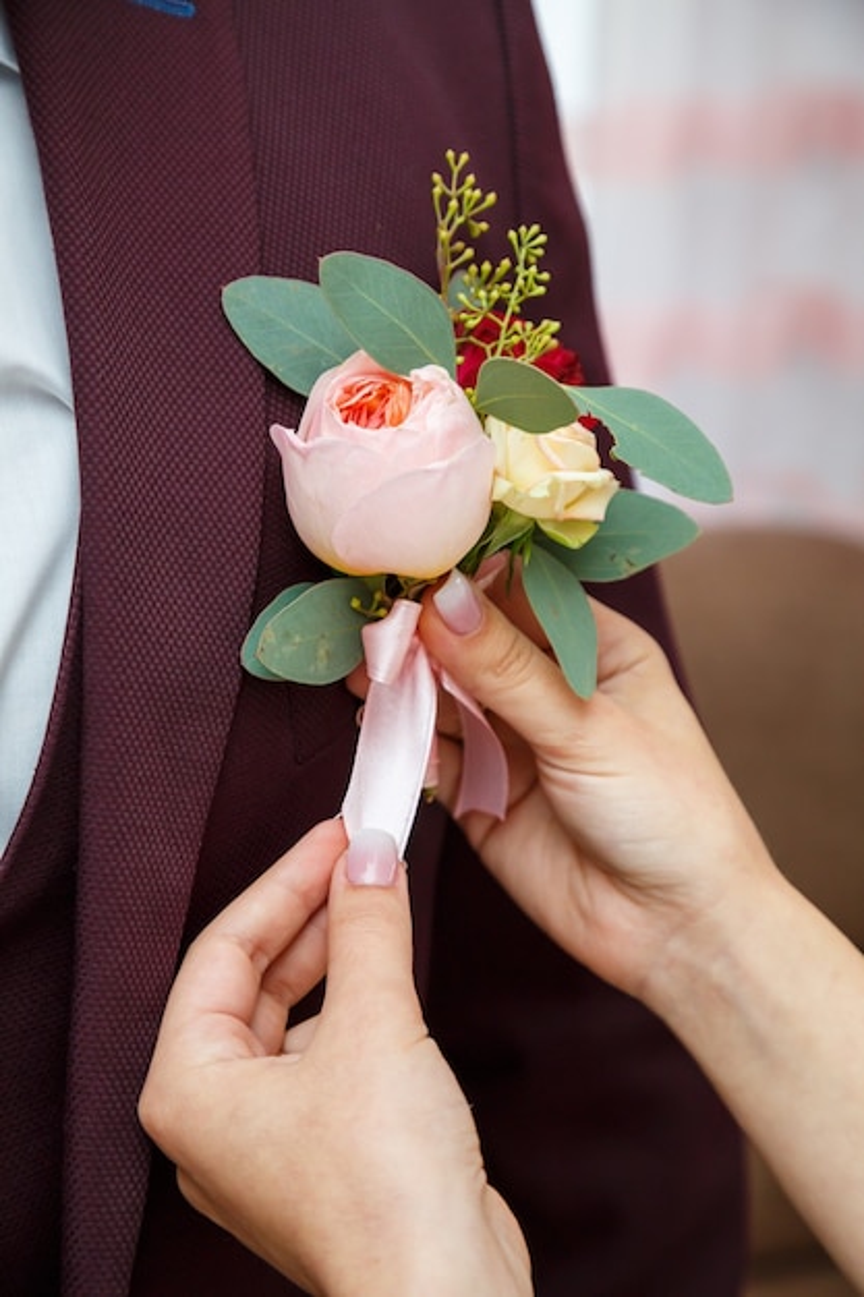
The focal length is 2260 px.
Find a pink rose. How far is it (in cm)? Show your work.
Position in the image: (388, 471)
Edge pixels: (330, 369), (444, 570)
Span in pixels = sqrt((444 - 330)^2 + (570 - 369)^2) = 231 px
Real span ≈ 5.4 cm
Depth = focal length * real span / span in pixels = 2260 * 5.4 / 231 = 52.8 cm
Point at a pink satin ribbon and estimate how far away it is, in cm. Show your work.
Position in the image: (413, 734)
Edge pixels: (396, 601), (402, 856)
Span in pixels = sqrt((402 - 396)^2 + (856 - 601)^2) = 255 px
Real span ≈ 6.5 cm
Depth = focal length * real span / span in pixels = 2260 * 6.5 / 255 = 57.6 cm
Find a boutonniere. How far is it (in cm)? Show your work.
Position in the image: (448, 483)
Edge pixels: (405, 844), (467, 160)
Span in pixels = sqrt((467 - 405)^2 + (844 - 160)^2) = 687 px
Real span ≈ 16.7 cm
Depth = focal length * real span / span in pixels = 2260 * 16.7 / 687 = 54.9 cm
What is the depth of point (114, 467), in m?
0.548
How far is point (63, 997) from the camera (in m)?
0.574
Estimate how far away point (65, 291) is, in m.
0.549
